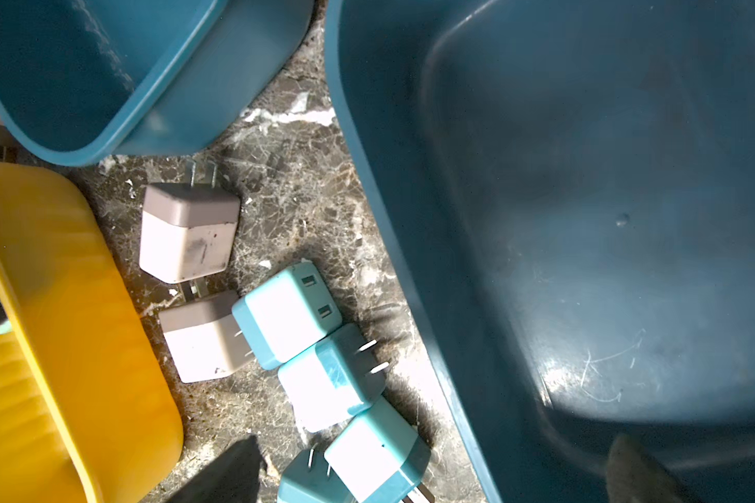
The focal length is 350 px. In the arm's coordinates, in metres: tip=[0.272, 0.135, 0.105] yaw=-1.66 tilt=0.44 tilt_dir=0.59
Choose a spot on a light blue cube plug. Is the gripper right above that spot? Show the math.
Light blue cube plug: at (286, 315)
Going straight down, the gripper lands at: (451, 403)
Error right in the image ≈ -0.099 m
Error up in the image ≈ 0.009 m
Image right, in the arm's axes = (cos(yaw), sin(yaw)) = (cos(-1.66), sin(-1.66)) = (-0.089, -0.996)
Image up, in the arm's axes = (-sin(yaw), cos(yaw)) = (0.996, -0.089)
Move = error right * image right + error up * image up = -0.099 * (-0.089, -0.996) + 0.009 * (0.996, -0.089) = (0.018, 0.098) m
New position = tip + move = (0.272, 0.135) + (0.018, 0.098) = (0.290, 0.233) m
Length of the move = sqrt(0.018^2 + 0.098^2) = 0.100 m
Lined up (within 0.02 m)? 0.100 >= 0.02, so no
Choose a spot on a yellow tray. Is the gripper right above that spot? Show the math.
Yellow tray: at (58, 422)
Going straight down, the gripper lands at: (451, 403)
Error right in the image ≈ -0.212 m
Error up in the image ≈ -0.045 m
Image right, in the arm's axes = (cos(yaw), sin(yaw)) = (cos(-1.66), sin(-1.66)) = (-0.089, -0.996)
Image up, in the arm's axes = (-sin(yaw), cos(yaw)) = (0.996, -0.089)
Move = error right * image right + error up * image up = -0.212 * (-0.089, -0.996) + (-0.045) * (0.996, -0.089) = (-0.026, 0.215) m
New position = tip + move = (0.272, 0.135) + (-0.026, 0.215) = (0.246, 0.350) m
Length of the move = sqrt((-0.026)^2 + 0.215^2) = 0.217 m
Lined up (within 0.02 m)? 0.217 >= 0.02, so no
